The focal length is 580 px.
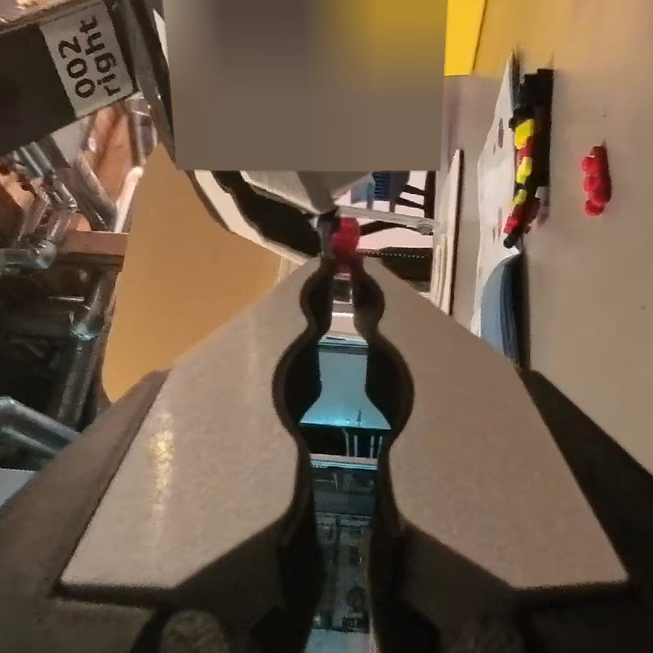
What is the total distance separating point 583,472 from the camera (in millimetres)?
77

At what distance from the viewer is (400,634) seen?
202 millimetres

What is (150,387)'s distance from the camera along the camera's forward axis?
9.4 centimetres

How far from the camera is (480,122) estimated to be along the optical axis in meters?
0.456

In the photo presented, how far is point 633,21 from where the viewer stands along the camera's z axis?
162 millimetres

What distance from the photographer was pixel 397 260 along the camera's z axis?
2.986 meters

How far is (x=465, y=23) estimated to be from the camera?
1.568 ft

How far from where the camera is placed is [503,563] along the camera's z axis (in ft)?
0.217
